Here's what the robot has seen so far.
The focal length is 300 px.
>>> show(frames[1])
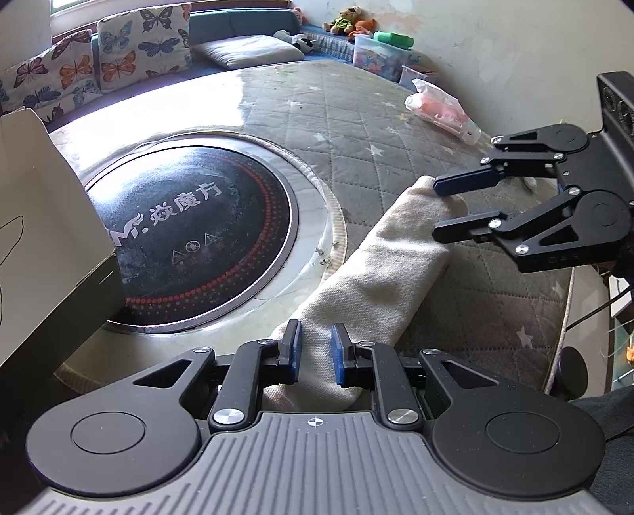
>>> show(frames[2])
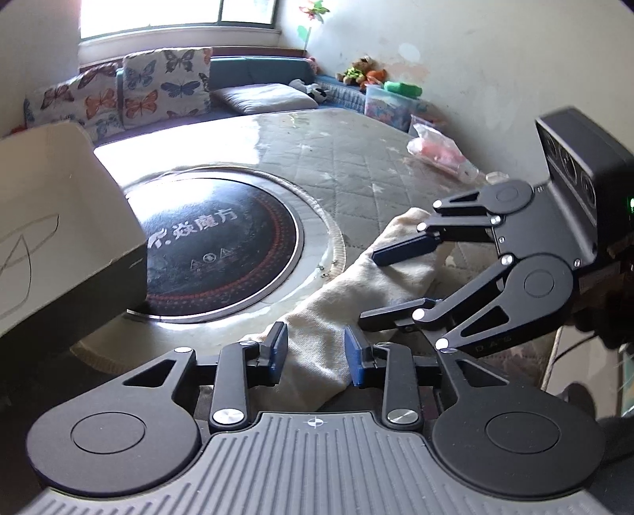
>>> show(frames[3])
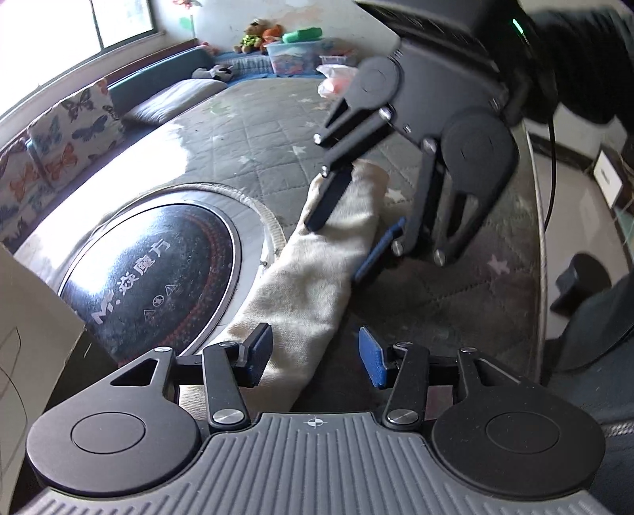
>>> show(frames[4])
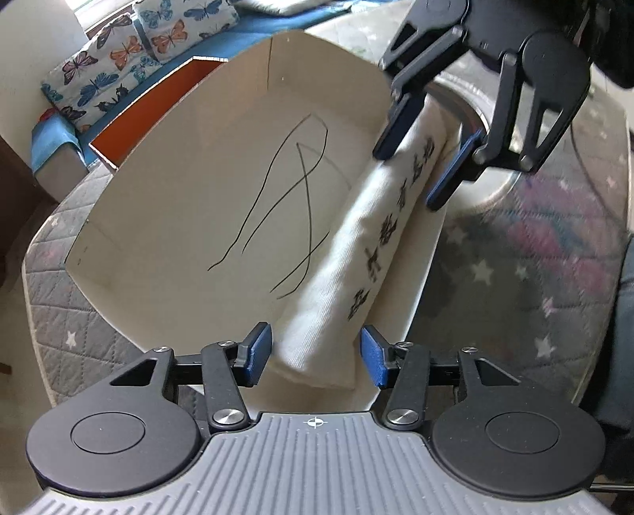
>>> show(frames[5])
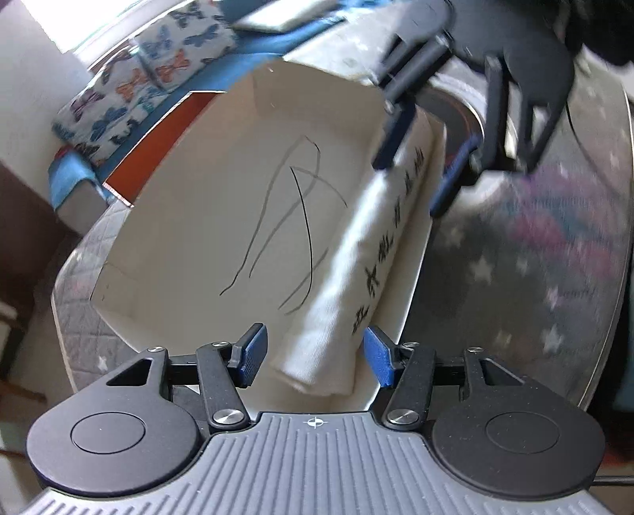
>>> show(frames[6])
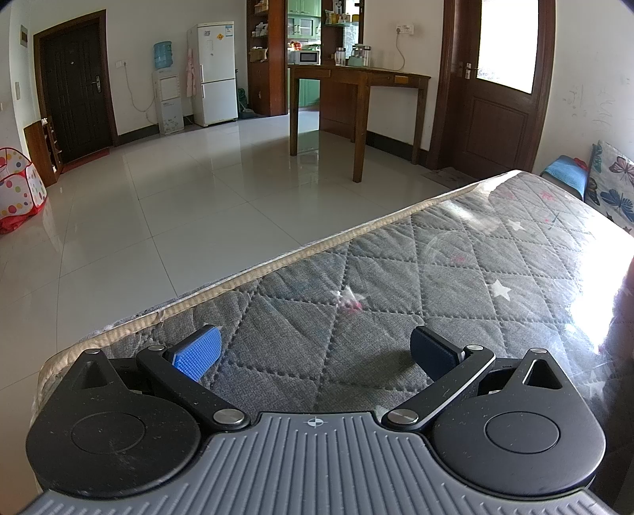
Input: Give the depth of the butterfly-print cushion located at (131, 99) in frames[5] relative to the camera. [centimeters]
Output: 107.7 cm
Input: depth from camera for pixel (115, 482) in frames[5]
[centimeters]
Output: 3.3 cm
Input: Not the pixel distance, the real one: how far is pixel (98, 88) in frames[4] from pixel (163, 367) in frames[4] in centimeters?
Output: 165.1 cm
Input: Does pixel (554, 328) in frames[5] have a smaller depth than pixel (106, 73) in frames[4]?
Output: yes
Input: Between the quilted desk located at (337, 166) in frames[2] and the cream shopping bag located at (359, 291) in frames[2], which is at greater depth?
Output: the quilted desk
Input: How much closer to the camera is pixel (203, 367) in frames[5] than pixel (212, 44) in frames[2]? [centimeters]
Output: 191.3 cm
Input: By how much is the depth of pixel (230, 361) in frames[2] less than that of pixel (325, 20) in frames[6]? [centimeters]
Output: 229.5 cm
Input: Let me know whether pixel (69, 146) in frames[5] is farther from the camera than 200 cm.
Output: no
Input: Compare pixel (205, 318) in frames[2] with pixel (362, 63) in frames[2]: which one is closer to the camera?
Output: pixel (205, 318) in frames[2]
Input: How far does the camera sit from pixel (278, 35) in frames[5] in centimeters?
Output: 116.9 cm
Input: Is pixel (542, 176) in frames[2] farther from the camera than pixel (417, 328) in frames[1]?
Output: yes
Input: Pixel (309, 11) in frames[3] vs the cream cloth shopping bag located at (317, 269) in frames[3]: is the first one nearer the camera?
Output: no
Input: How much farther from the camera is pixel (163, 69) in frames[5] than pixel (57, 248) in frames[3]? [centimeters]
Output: 79.6 cm
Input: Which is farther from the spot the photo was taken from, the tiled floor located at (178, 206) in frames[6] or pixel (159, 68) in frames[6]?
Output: pixel (159, 68) in frames[6]
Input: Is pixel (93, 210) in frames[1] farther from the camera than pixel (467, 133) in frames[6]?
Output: no
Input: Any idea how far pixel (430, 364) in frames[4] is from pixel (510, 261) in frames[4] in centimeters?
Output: 23.3 cm
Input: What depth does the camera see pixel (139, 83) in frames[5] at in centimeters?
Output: 106.0 cm
